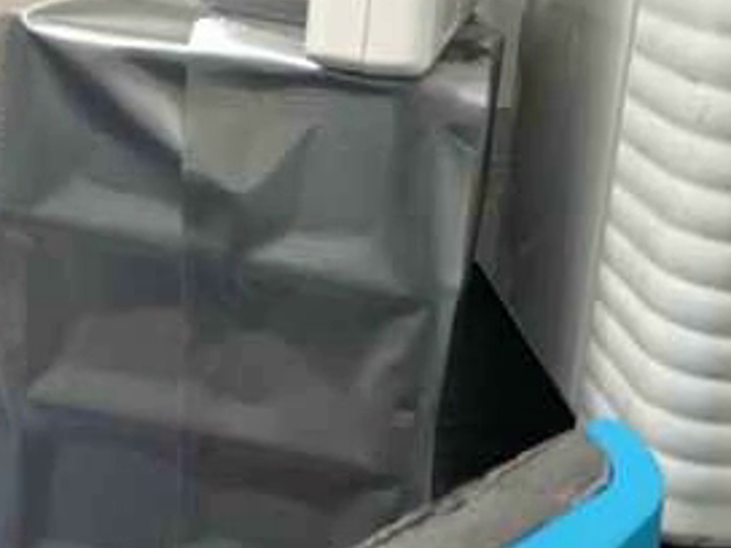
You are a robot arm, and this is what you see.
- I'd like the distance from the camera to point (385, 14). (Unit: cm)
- 18.3 centimetres
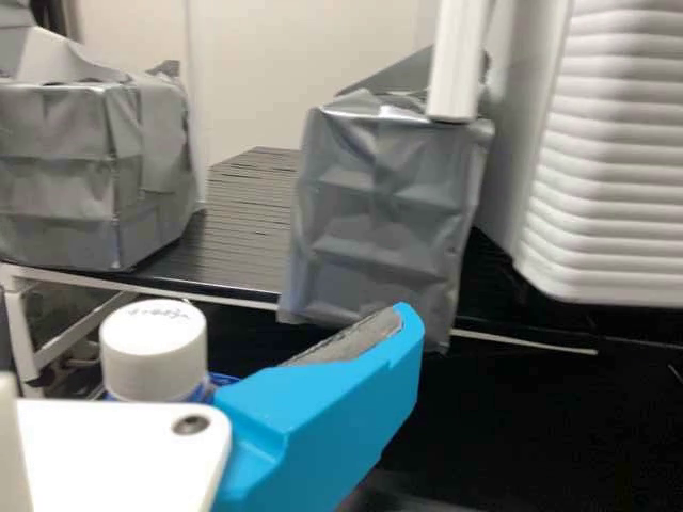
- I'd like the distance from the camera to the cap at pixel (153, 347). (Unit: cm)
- 17.9 centimetres
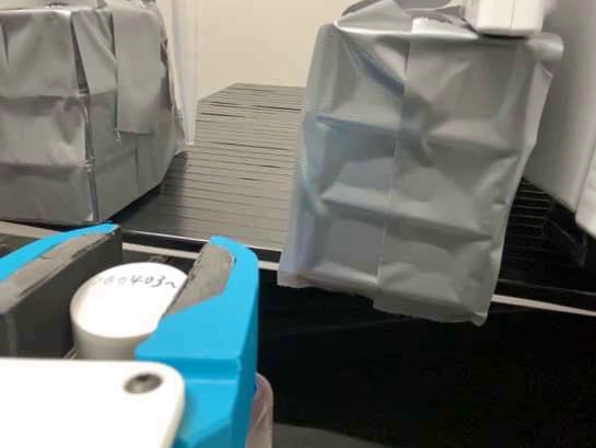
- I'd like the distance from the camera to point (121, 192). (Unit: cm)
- 28.3 centimetres
